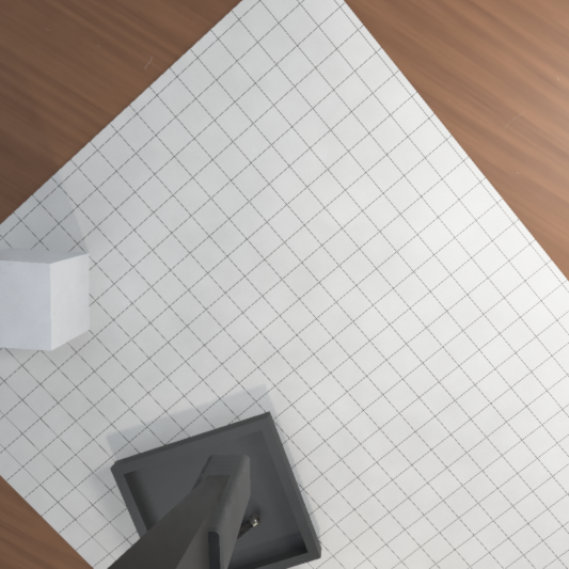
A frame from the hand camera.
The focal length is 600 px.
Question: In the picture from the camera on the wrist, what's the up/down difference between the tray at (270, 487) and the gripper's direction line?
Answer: down by 14.9 cm

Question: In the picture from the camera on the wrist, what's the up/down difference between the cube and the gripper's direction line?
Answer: up by 0.4 cm

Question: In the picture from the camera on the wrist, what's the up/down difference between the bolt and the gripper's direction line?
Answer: down by 17.6 cm

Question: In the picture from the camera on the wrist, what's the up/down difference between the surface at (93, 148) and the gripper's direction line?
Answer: up by 10.3 cm

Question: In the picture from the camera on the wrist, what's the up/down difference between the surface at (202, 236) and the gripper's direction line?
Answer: up by 4.2 cm

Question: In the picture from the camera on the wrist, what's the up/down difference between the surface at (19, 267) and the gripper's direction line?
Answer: up by 2.4 cm

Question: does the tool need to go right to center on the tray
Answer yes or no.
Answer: no

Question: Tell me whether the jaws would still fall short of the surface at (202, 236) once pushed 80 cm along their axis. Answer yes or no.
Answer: no

